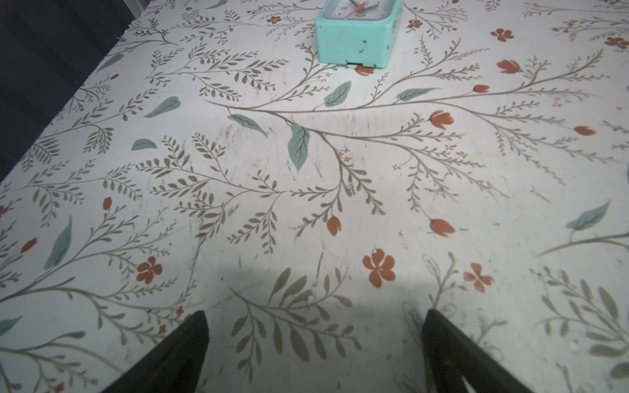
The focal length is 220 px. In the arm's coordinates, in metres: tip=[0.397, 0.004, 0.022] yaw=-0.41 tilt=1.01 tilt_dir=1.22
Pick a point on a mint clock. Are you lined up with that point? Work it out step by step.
Mint clock: at (357, 33)
Where the gripper would land if lowered vertically: (316, 321)
Offset right in the image ≈ 0.035 m
Offset up in the image ≈ 0.175 m
Image right, in the arm's axes = (cos(yaw), sin(yaw)) = (cos(-0.41), sin(-0.41)) = (0.917, -0.399)
Image up, in the arm's axes = (-sin(yaw), cos(yaw)) = (0.399, 0.917)
Move = offset right · image right + offset up · image up = 0.035 · (0.917, -0.399) + 0.175 · (0.399, 0.917) = (0.102, 0.147) m
Goal = tip + move = (0.397, 0.004) + (0.102, 0.147) = (0.499, 0.151) m
Length of the move = √(0.102² + 0.147²) = 0.179 m
Lined up (within 0.02 m)? 0.179 ≥ 0.02, so no
